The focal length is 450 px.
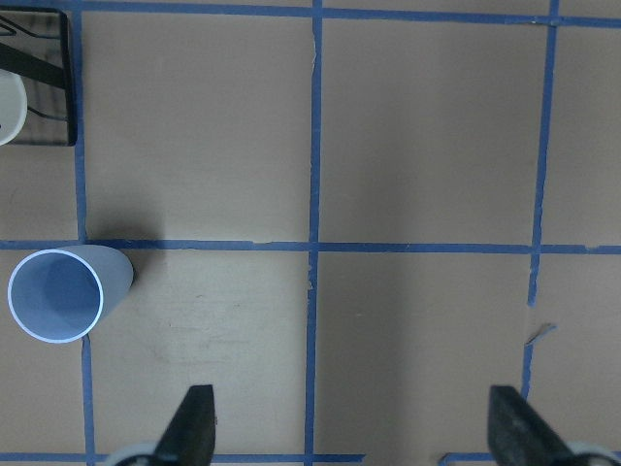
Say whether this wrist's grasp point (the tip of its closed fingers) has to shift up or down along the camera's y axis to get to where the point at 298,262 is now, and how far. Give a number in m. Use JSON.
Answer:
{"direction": "up", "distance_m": 0.028}

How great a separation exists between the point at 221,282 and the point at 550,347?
0.37m

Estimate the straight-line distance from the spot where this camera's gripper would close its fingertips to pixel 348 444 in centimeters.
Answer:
39.0

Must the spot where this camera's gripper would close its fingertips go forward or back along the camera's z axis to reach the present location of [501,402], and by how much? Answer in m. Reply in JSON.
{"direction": "back", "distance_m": 0.025}

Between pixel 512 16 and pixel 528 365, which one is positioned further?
pixel 528 365

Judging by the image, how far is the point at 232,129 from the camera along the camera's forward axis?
465 mm

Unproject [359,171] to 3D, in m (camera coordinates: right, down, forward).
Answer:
(0.049, -0.067, 0.474)

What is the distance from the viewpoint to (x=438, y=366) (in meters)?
0.50

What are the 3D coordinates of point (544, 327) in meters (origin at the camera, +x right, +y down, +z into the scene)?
(0.257, 0.103, 0.499)

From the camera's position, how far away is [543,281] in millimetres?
493

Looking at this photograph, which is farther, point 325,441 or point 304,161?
point 325,441

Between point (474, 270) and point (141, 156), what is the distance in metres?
0.37

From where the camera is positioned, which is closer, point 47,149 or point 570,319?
point 47,149

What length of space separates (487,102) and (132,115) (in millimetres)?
367

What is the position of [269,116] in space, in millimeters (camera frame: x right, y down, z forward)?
(-45, -122, 465)

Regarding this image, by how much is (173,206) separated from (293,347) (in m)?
0.20

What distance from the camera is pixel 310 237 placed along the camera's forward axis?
1.574 ft

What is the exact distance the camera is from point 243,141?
0.47 meters

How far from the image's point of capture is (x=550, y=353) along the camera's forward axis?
0.50m

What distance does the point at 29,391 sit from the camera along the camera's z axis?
48.9cm

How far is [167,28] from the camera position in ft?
1.48

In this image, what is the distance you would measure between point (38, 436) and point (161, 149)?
34.4 centimetres

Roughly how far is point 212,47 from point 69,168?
0.19m

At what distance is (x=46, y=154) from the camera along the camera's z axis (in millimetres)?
462

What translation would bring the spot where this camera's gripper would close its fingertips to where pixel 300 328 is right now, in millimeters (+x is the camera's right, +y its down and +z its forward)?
(-26, 45, 330)
